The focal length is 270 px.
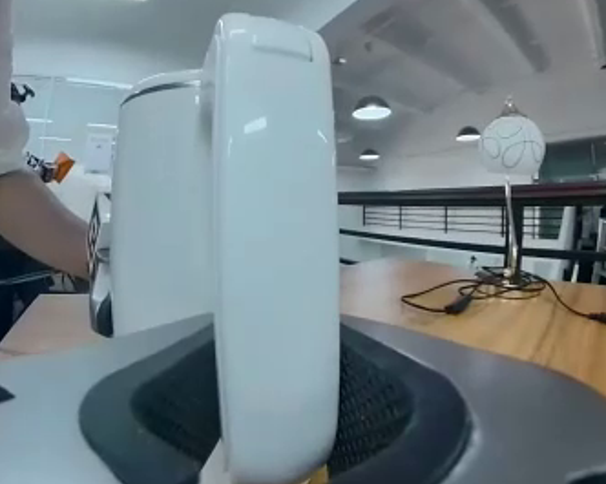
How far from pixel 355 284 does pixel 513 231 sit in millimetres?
380

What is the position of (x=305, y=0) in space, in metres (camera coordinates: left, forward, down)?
(-0.064, 1.675, -1.908)

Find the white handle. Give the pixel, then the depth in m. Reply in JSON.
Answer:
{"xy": [271, 243], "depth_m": 0.076}

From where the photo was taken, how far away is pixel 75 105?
2.406 meters

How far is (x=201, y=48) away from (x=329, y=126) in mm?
4315

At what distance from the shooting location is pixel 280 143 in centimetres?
7.3

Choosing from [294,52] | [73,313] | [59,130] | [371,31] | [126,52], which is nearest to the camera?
[294,52]

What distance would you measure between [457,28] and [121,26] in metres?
4.653

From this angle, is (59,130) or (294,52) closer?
(294,52)

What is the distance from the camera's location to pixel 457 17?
2.637m

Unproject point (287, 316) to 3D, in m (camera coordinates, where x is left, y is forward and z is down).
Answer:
(0.004, 0.079, 0.021)

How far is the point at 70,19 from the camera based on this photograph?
6.461 ft

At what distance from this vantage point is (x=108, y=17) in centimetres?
217.4

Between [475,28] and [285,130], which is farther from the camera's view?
[475,28]

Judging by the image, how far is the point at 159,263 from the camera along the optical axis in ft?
0.391

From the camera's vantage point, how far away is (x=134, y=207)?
0.382 ft

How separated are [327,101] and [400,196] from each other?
1.349 metres

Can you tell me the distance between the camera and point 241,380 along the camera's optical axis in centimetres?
8.0
